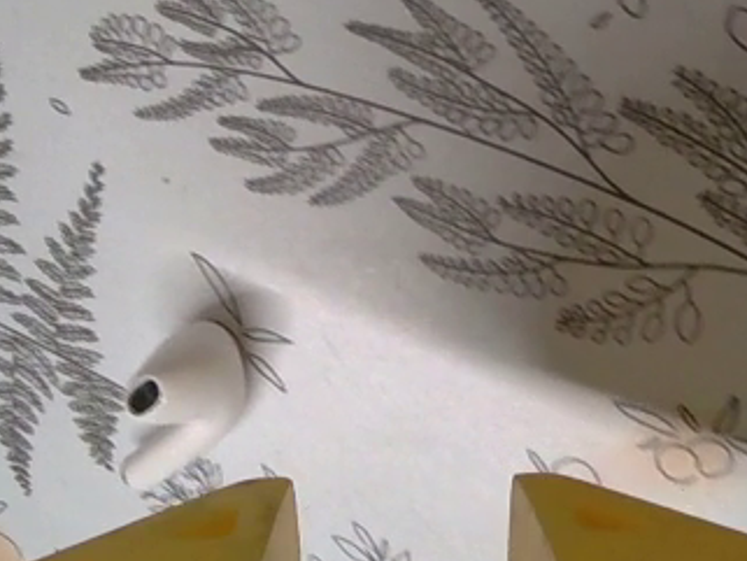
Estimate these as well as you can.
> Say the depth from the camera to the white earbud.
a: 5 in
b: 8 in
a
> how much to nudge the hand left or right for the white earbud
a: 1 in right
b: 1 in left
b
